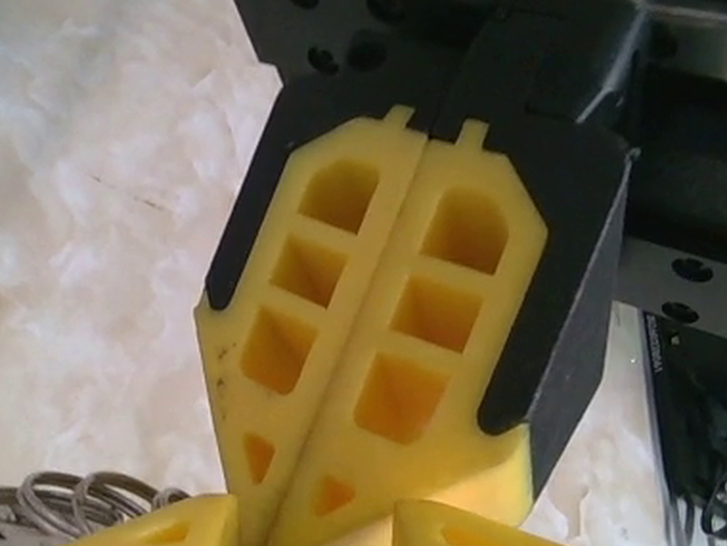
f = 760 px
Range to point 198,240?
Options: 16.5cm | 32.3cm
32.3cm
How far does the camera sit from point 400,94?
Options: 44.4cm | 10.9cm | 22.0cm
10.9cm
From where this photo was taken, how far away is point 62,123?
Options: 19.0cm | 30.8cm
30.8cm
